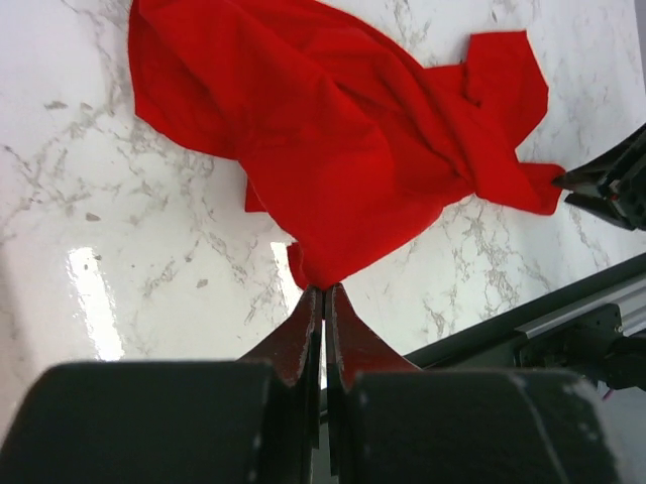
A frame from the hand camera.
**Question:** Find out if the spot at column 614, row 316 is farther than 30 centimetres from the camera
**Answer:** yes

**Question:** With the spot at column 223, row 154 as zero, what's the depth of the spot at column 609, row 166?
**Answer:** The depth offset of the spot at column 609, row 166 relative to the spot at column 223, row 154 is 7.2 centimetres.

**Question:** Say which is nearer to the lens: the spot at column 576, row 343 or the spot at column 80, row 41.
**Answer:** Looking at the spot at column 576, row 343 and the spot at column 80, row 41, the camera sits closer to the spot at column 80, row 41.

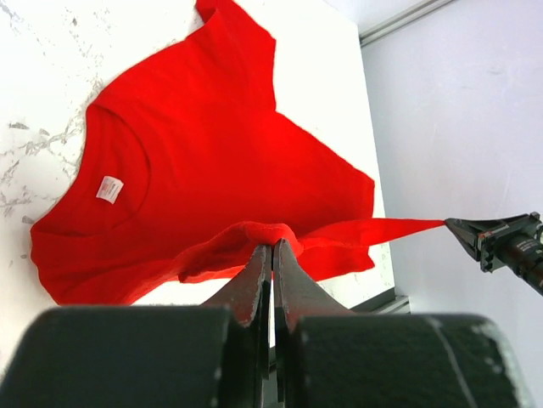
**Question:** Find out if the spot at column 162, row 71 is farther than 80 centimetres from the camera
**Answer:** no

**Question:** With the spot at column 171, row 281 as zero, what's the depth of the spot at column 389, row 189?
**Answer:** The depth offset of the spot at column 389, row 189 relative to the spot at column 171, row 281 is 50.3 centimetres.

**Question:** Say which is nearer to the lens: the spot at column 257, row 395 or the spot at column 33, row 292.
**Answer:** Looking at the spot at column 257, row 395 and the spot at column 33, row 292, the camera sits closer to the spot at column 257, row 395.

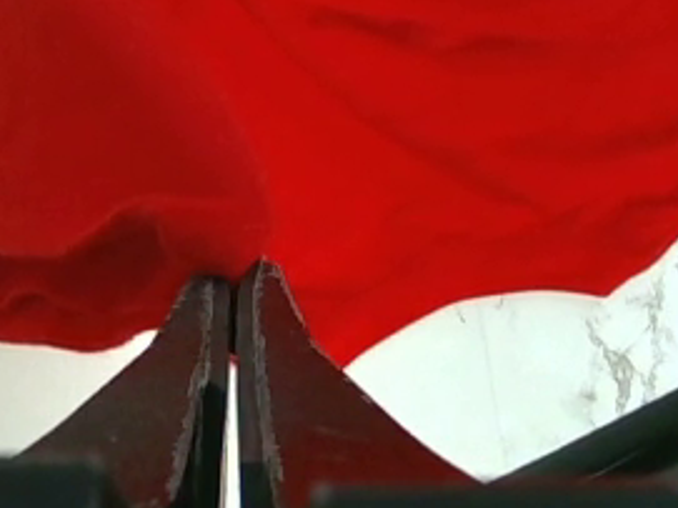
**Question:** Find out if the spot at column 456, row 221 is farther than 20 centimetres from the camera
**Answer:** yes

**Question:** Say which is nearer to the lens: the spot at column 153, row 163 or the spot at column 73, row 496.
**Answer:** Looking at the spot at column 153, row 163 and the spot at column 73, row 496, the camera sits closer to the spot at column 73, row 496.

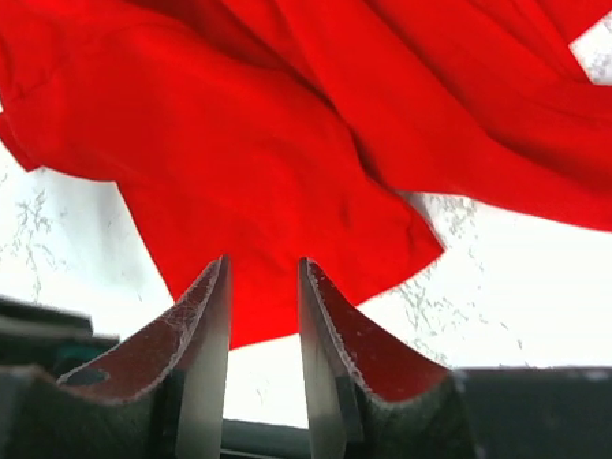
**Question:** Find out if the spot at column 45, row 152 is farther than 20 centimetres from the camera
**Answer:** yes

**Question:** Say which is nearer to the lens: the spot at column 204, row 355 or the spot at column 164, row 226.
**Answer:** Looking at the spot at column 204, row 355 and the spot at column 164, row 226, the camera sits closer to the spot at column 204, row 355.

